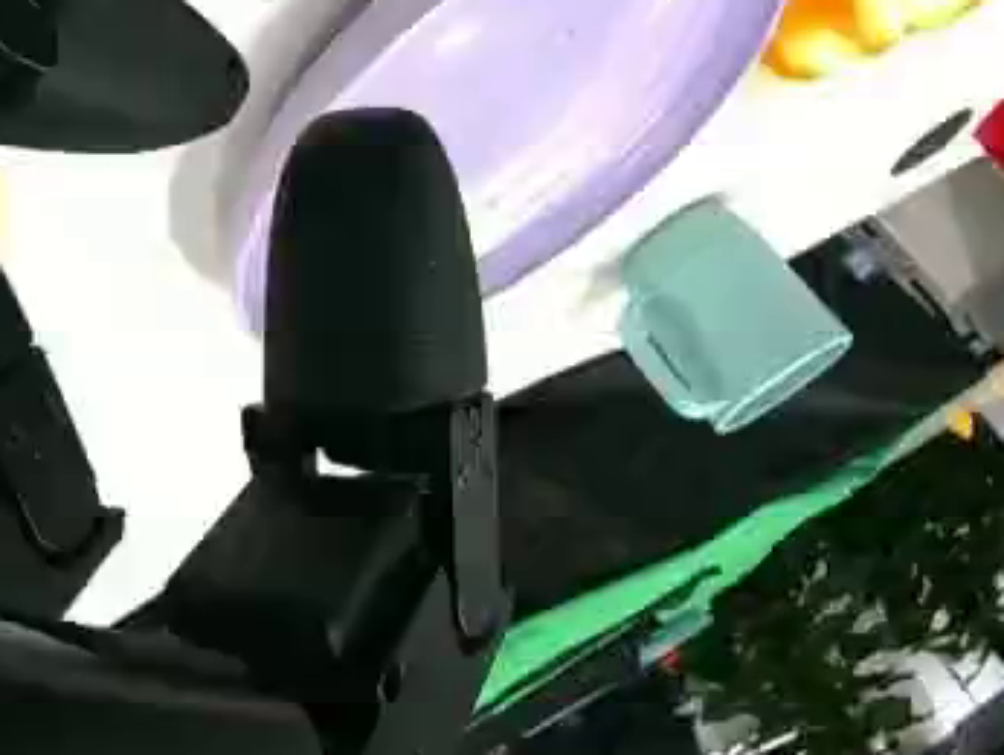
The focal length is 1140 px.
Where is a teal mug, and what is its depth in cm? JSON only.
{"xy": [735, 323], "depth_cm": 52.4}
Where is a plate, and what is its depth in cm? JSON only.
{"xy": [575, 18], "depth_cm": 33.1}
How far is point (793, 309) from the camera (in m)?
0.524
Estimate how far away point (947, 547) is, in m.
3.354
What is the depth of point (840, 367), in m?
1.111
